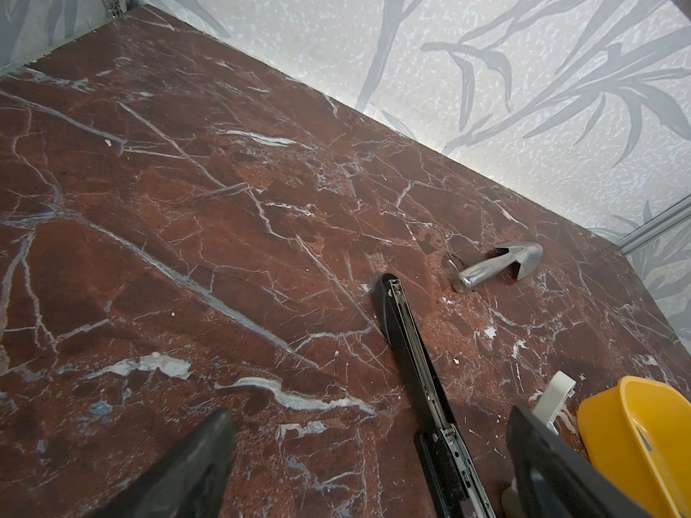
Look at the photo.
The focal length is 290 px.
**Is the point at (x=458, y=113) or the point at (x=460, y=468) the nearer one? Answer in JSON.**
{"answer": "point at (x=460, y=468)"}

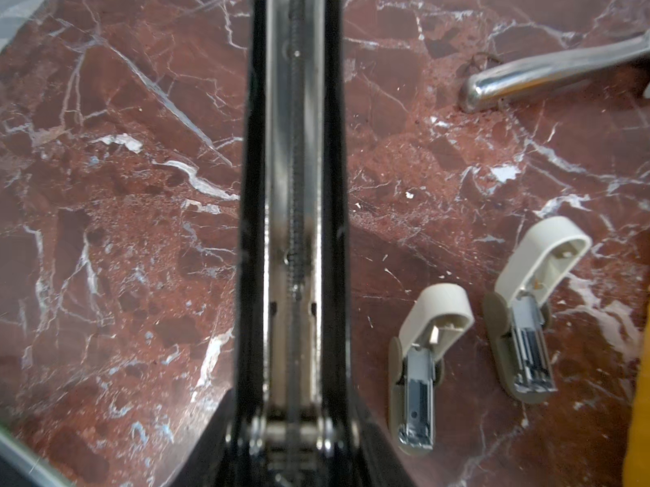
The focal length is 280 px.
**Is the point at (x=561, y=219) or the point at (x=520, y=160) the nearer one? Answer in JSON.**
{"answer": "point at (x=561, y=219)"}

